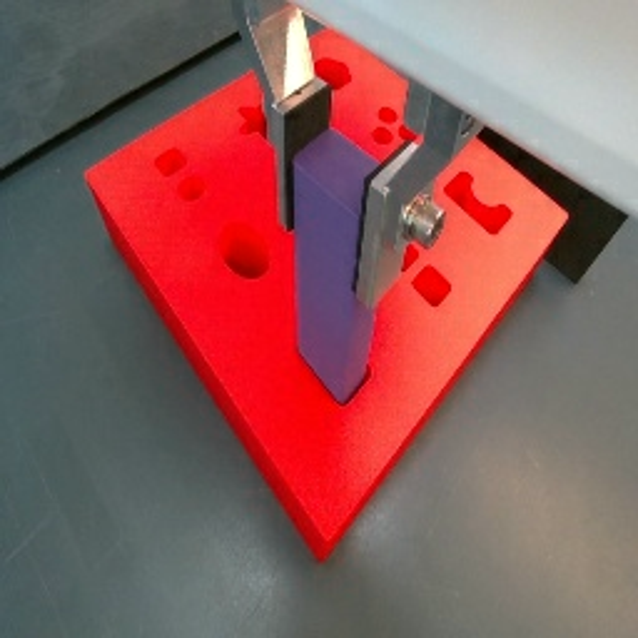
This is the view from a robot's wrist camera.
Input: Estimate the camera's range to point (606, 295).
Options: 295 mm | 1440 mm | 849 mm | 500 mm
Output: 295 mm
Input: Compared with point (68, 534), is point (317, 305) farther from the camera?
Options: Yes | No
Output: No
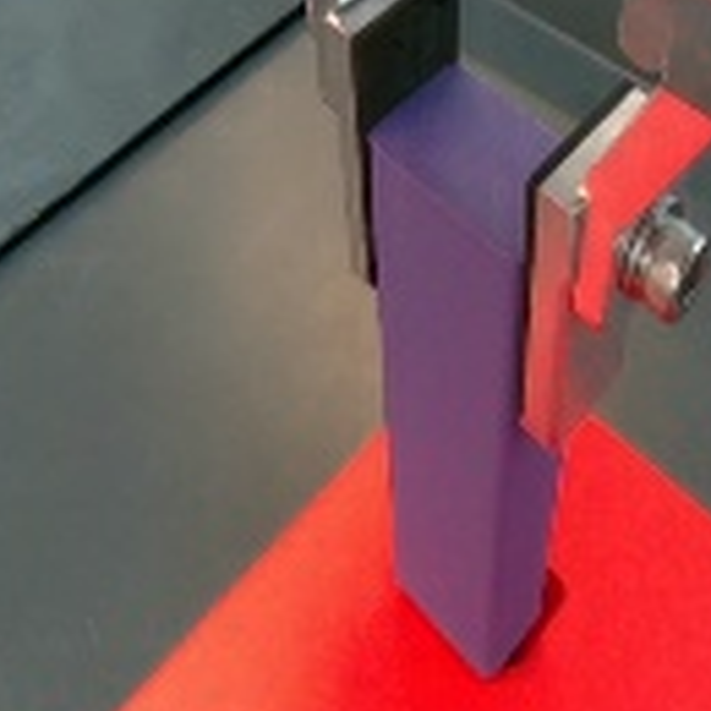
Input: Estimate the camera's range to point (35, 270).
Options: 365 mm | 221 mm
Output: 365 mm
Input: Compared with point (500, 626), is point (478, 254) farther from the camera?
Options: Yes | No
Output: No
